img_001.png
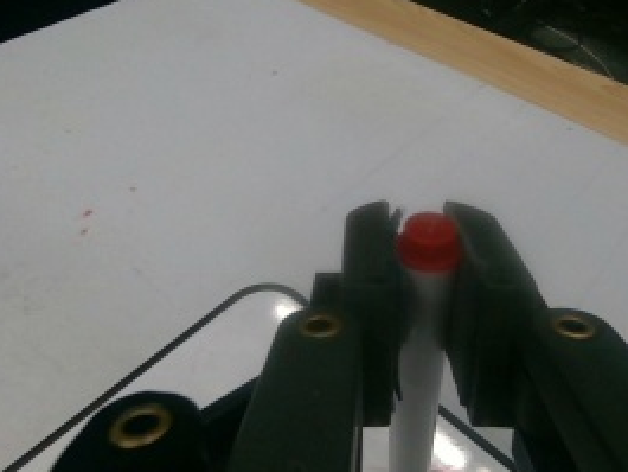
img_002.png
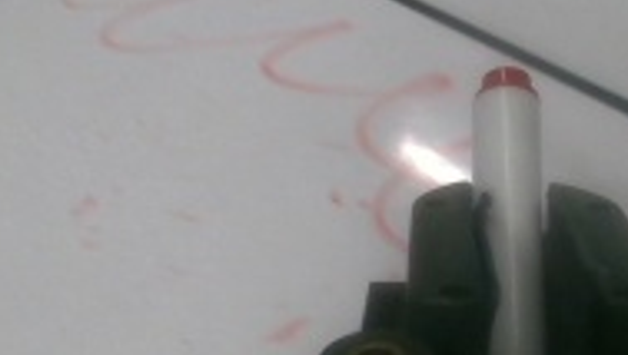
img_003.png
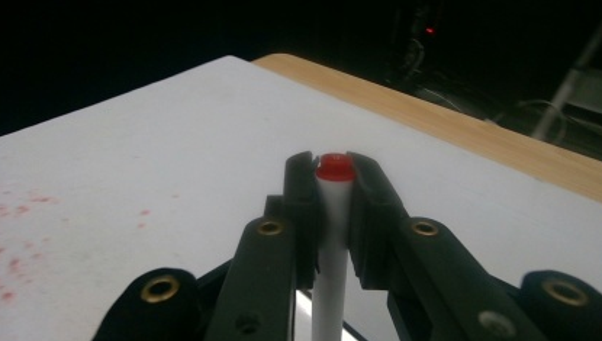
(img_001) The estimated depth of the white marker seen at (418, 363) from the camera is 97 millimeters.
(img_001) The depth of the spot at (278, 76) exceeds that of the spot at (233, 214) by 80 millimeters.
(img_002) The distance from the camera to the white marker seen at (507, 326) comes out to 92 millimeters.
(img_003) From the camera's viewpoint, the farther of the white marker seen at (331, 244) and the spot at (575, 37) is the spot at (575, 37).
